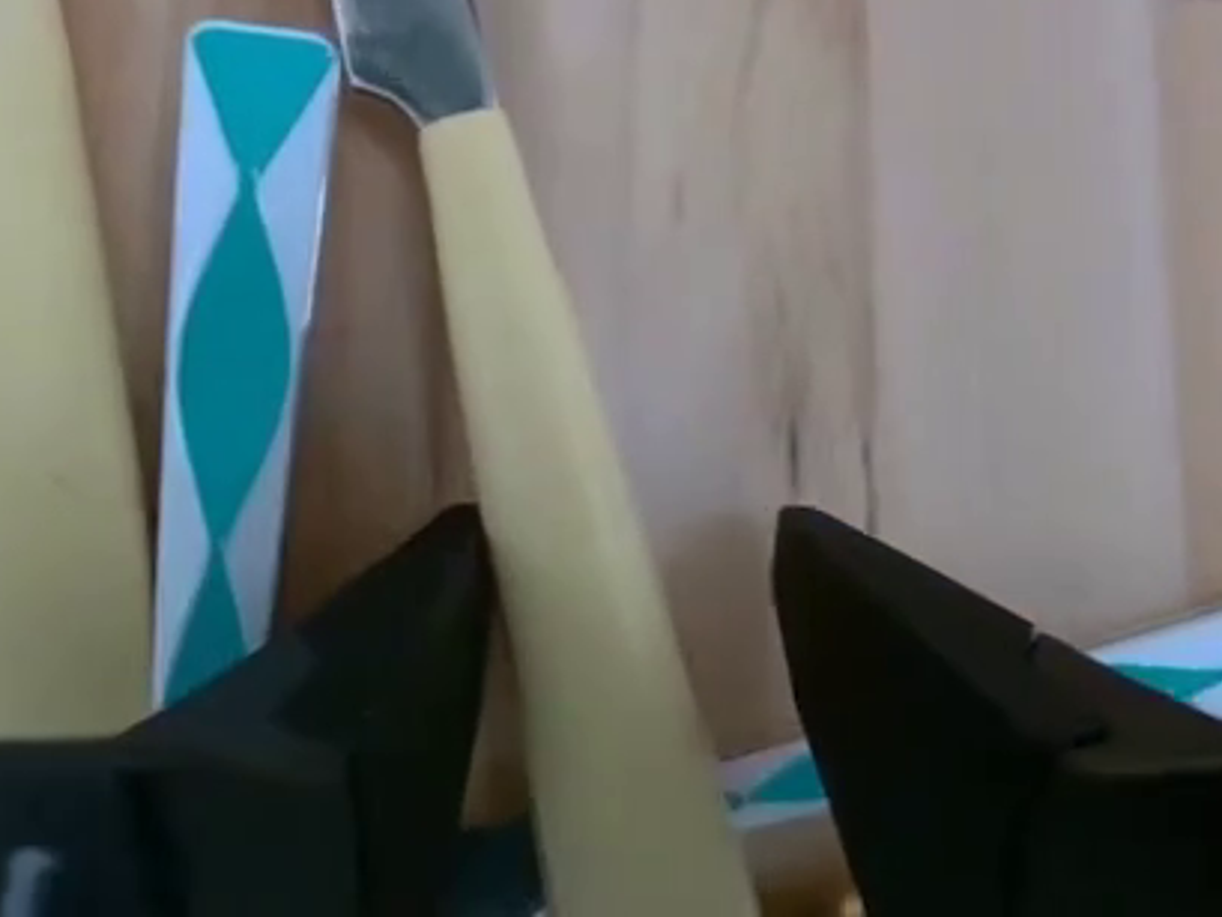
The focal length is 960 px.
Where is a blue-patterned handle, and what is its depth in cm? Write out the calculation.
Location: (234, 353)
Opposite edges: (166, 362), (300, 370)
Size in the image = √((300 − 166)² + (370 − 362)²) = 134 px
Physical size ≈ 1.3 cm
Depth = focal length × physical size / size in the image = 960 × 1.3 / 134 = 9.3 cm
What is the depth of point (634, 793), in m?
0.09
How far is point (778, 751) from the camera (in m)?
0.10
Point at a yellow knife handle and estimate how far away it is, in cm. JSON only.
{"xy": [545, 500], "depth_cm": 9.3}
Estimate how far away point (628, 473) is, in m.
0.10
